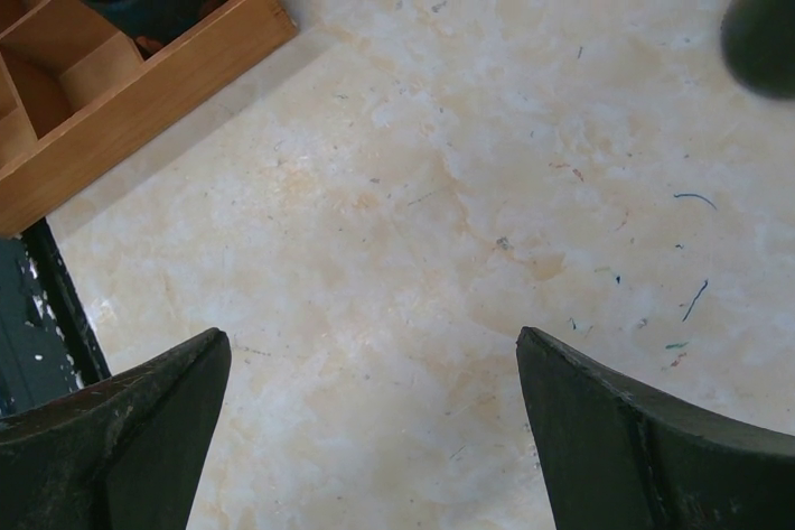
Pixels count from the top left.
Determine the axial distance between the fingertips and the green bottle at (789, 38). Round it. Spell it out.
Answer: Fourteen centimetres
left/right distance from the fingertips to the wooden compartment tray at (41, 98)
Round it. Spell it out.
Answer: Twenty-three centimetres to the left
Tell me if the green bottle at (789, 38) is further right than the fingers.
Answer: Yes
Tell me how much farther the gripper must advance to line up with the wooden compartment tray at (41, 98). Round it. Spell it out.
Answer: Twenty-two centimetres
